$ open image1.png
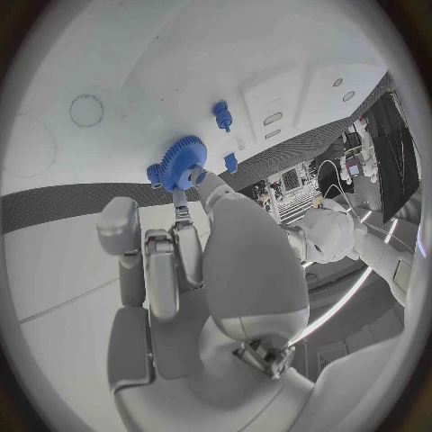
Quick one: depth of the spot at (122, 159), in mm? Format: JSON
{"estimate_mm": 106}
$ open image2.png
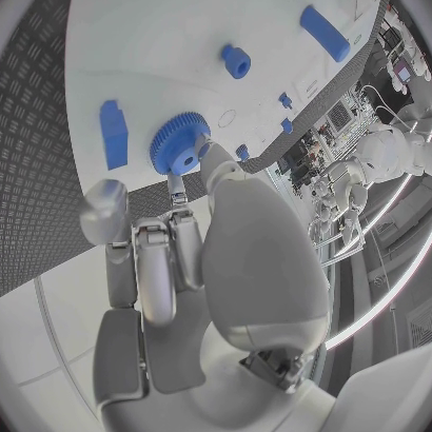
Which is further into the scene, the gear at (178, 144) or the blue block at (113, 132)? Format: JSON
{"estimate": "gear"}
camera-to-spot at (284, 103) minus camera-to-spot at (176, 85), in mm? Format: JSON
{"estimate_mm": 93}
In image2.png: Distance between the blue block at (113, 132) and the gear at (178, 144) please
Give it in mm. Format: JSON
{"estimate_mm": 62}
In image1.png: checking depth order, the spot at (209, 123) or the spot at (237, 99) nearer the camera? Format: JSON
{"estimate": "spot at (237, 99)"}
